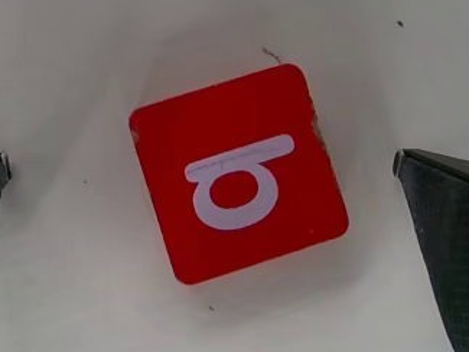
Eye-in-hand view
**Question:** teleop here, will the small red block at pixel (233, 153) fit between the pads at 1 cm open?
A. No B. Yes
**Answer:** A

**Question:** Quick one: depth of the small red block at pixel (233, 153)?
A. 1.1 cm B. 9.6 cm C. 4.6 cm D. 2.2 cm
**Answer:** B

